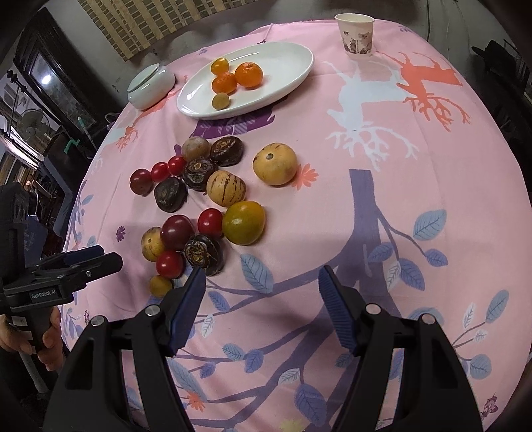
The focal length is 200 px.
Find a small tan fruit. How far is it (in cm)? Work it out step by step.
Pixel: (226, 189)
Edge pixels: (218, 204), (233, 174)
Size in pixels = sqrt((233 - 218)**2 + (204 - 174)**2) = 34 px
True size ~ 3.3 cm
Depth = focal length * true size / size in pixels = 200 * 3.3 / 34 = 19.4 cm
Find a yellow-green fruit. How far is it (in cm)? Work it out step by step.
Pixel: (244, 219)
Edge pixels: (243, 201), (243, 245)
Size in pixels = 245 - 201 = 44 px
True size ~ 4.0 cm
Depth = focal length * true size / size in pixels = 200 * 4.0 / 44 = 18.2 cm
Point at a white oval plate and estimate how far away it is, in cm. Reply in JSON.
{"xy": [285, 63], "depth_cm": 30.1}
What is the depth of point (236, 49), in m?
0.393
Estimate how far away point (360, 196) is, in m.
0.183
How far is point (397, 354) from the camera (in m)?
0.119
